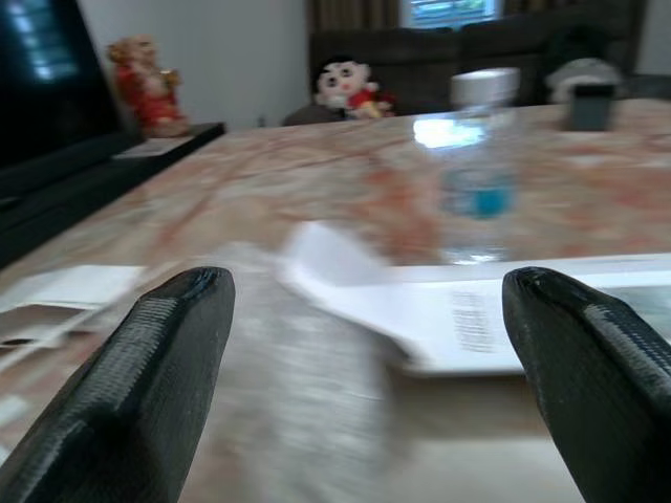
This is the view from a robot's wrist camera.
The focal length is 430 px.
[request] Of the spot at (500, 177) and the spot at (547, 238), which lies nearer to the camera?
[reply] the spot at (500, 177)
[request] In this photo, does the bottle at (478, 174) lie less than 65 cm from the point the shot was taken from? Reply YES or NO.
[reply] YES
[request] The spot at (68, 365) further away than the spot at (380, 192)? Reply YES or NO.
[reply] NO
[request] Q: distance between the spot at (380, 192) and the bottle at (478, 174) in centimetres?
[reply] approx. 20.7 cm
